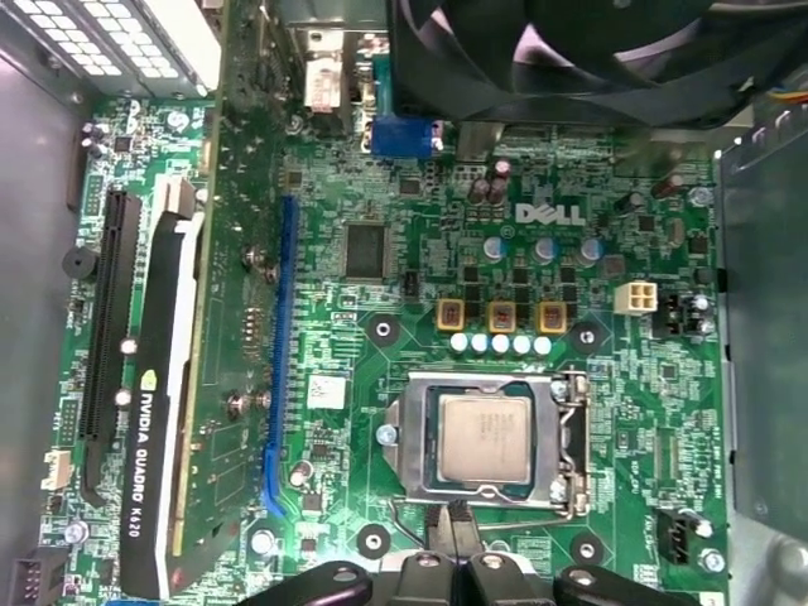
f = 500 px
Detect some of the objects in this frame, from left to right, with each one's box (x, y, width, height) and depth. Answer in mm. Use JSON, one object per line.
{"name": "green motherboard", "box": [42, 0, 686, 606], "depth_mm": 187}
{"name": "black expansion slot", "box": [80, 191, 61, 317], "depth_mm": 173}
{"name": "blue memory slot", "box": [264, 196, 35, 320], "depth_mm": 174}
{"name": "silver computer processor", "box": [384, 371, 206, 148], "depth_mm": 174}
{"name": "black cooling fan", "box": [388, 0, 420, 128], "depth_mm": 127}
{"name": "metal CPU socket", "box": [437, 393, 95, 92], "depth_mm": 174}

